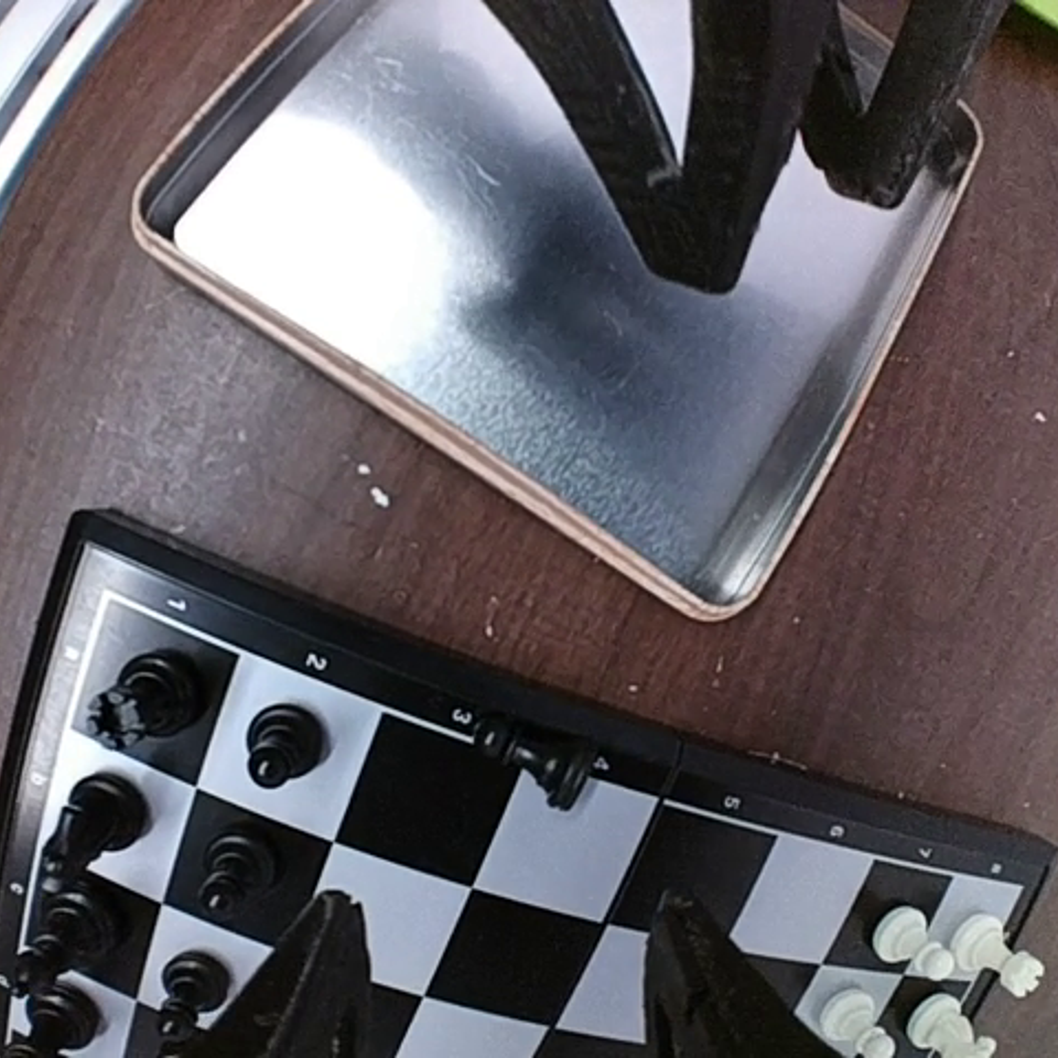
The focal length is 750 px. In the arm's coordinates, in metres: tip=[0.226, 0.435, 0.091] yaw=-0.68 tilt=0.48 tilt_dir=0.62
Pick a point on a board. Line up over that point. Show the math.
Board: at (510, 904)
Where the gripper would land: (468, 798)
Offset right in the image ~ 0.009 m
Offset up in the image ~ -0.027 m
Image right, in the arm's axes = (cos(yaw), sin(yaw)) = (cos(-0.68), sin(-0.68)) = (0.778, -0.629)
Image up, in the arm's axes = (-sin(yaw), cos(yaw)) = (0.629, 0.778)
Move = offset right * image right + offset up * image up = 0.009 * (0.778, -0.629) + (-0.027) * (0.629, 0.778) = (-0.010, -0.027) m
Goal = tip + move = (0.226, 0.435) + (-0.010, -0.027) = (0.216, 0.408) m
Length of the move = sqrt((-0.010)**2 + (-0.027)**2) = 0.029 m
Lined up before the move (within 0.02 m)? 0.029 >= 0.02, so no
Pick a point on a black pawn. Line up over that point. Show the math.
Black pawn: at (285, 737)
Where the gripper would land: (468, 798)
Offset right in the image ~ -0.036 m
Offset up in the image ~ 0.016 m
Image right, in the arm's axes = (cos(yaw), sin(yaw)) = (cos(-0.68), sin(-0.68)) = (0.778, -0.629)
Image up, in the arm's axes = (-sin(yaw), cos(yaw)) = (0.629, 0.778)
Move = offset right * image right + offset up * image up = -0.036 * (0.778, -0.629) + 0.016 * (0.629, 0.778) = (-0.018, 0.035) m
Goal = tip + move = (0.226, 0.435) + (-0.018, 0.035) = (0.208, 0.470) m
Length of the move = sqrt((-0.018)**2 + 0.035**2) = 0.039 m
Lined up before the move (within 0.02 m)? 0.039 >= 0.02, so no
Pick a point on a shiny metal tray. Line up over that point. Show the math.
Shiny metal tray: at (386, 197)
Where the gripper would land: (468, 798)
Offset right in the image ~ -0.016 m
Offset up in the image ~ 0.134 m
Image right, in the arm's axes = (cos(yaw), sin(yaw)) = (cos(-0.68), sin(-0.68)) = (0.778, -0.629)
Image up, in the arm's axes = (-sin(yaw), cos(yaw)) = (0.629, 0.778)
Move = offset right * image right + offset up * image up = -0.016 * (0.778, -0.629) + 0.134 * (0.629, 0.778) = (0.072, 0.114) m
Goal = tip + move = (0.226, 0.435) + (0.072, 0.114) = (0.298, 0.549) m
Length of the move = sqrt(0.072**2 + 0.114**2) = 0.135 m
Lined up before the move (within 0.02 m)? 0.135 >= 0.02, so no
